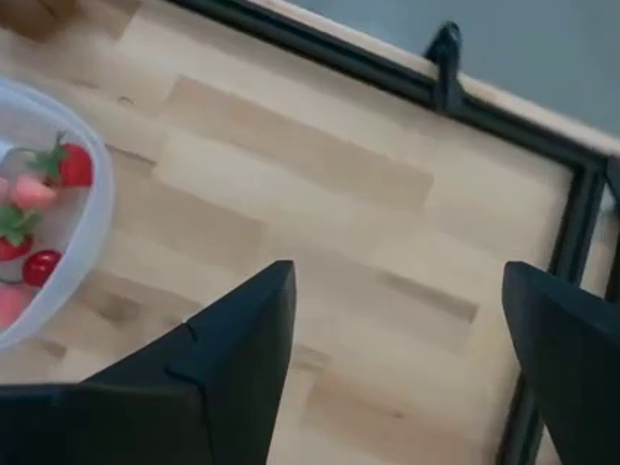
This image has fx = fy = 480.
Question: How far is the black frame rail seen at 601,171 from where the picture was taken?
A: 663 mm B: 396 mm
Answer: B

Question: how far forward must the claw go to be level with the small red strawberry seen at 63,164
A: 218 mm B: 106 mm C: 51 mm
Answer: A

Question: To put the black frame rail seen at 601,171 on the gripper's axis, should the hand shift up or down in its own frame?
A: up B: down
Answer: B

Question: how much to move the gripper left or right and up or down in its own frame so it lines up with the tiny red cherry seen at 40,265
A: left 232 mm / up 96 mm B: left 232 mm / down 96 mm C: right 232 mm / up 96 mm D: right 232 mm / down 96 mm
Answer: B

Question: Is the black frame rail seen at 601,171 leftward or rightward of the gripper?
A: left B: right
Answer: B

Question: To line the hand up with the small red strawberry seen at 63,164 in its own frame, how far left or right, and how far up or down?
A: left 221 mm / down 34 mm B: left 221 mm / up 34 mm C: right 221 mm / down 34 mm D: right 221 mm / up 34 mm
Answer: A

